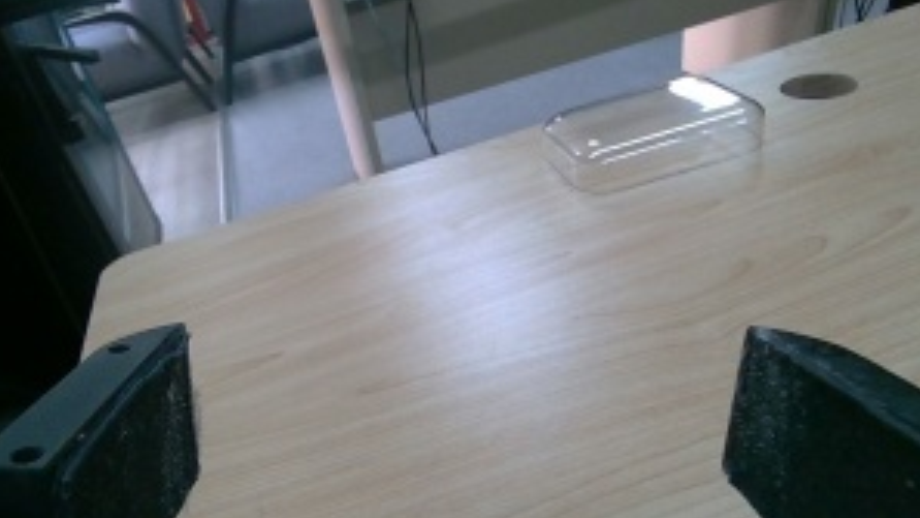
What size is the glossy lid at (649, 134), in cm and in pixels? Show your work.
Real span ≈ 13.3 cm
Endpoints: (554, 162), (756, 103)
Span in pixels = √((756 - 554)² + (162 - 103)²) = 210 px
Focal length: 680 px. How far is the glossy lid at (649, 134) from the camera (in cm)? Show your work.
Distance = focal length · real span / span in pixels = 680 · 13.3 / 210 = 43.1 cm
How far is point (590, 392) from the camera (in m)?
0.309
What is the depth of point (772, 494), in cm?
9.3
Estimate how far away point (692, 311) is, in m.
0.335
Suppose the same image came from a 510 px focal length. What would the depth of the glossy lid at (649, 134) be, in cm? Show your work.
Distance = focal length · real span / span in pixels = 510 · 13.3 / 210 = 32.3 cm
